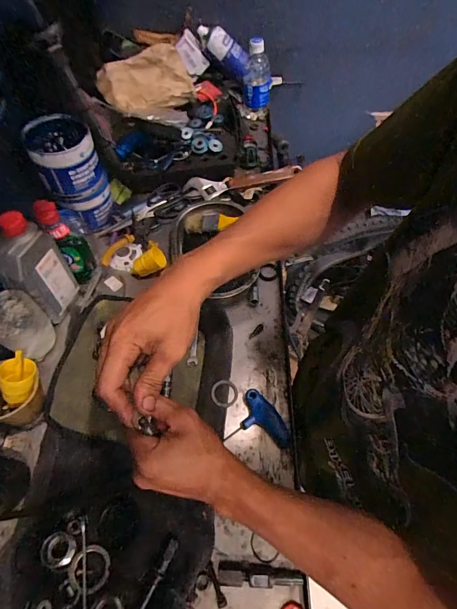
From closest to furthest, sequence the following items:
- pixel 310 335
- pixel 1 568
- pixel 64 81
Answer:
1. pixel 1 568
2. pixel 64 81
3. pixel 310 335

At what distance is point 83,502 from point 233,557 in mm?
195

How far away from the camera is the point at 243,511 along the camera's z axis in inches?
12.36

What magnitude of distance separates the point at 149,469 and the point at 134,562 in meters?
0.180

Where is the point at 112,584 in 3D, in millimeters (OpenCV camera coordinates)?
(-132, 317, 381)

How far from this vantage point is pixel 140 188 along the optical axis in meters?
0.705

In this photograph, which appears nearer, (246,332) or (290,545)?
(290,545)

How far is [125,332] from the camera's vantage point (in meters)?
0.293

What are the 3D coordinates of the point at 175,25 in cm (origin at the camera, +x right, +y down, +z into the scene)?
(-12.9, -67.4, 81.3)

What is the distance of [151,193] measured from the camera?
2.285ft

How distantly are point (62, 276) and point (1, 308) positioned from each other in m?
0.093

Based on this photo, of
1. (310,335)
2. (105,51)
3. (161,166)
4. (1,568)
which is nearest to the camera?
(1,568)

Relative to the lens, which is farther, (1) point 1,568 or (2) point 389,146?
(1) point 1,568

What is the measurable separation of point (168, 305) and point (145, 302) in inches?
0.83

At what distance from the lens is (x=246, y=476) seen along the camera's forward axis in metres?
0.323

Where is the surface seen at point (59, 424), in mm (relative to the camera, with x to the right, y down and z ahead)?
(-232, 165, 463)

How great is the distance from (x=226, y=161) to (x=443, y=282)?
59.4 centimetres

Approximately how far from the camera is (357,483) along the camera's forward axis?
341 millimetres

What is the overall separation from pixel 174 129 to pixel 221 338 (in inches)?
17.34

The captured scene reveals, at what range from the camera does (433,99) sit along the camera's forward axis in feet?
0.859

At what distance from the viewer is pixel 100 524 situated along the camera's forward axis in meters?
0.411

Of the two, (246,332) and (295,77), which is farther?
(295,77)

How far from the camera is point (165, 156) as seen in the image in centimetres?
70.1
